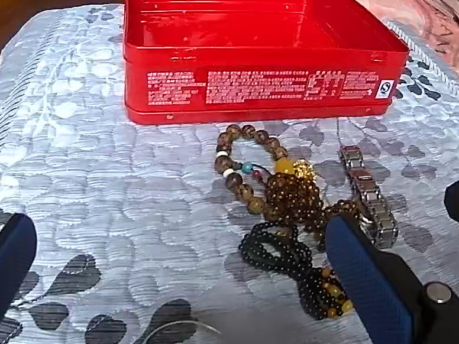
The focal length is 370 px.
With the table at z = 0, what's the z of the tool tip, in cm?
Approx. 7.5 cm
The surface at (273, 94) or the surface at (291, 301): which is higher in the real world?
The surface at (273, 94)
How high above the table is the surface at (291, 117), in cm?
Approx. 0.0 cm
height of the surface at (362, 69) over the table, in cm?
Approx. 5.0 cm
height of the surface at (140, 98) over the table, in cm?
Approx. 2.5 cm
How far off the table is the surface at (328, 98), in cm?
Approx. 2.1 cm
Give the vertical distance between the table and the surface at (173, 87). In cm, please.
Approx. 3.5 cm
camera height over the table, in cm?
Approx. 18.6 cm
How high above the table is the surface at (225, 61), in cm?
Approx. 5.6 cm
